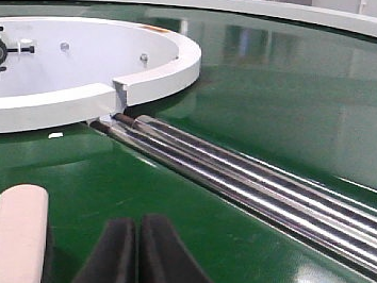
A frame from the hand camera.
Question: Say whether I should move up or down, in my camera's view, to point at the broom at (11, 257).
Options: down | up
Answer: down

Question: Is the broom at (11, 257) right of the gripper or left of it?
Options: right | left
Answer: left

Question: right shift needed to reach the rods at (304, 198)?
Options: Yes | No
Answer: Yes

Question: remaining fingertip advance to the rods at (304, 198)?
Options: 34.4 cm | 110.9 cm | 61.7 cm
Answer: 34.4 cm

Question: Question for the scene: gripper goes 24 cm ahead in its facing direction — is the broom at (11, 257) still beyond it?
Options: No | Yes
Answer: No

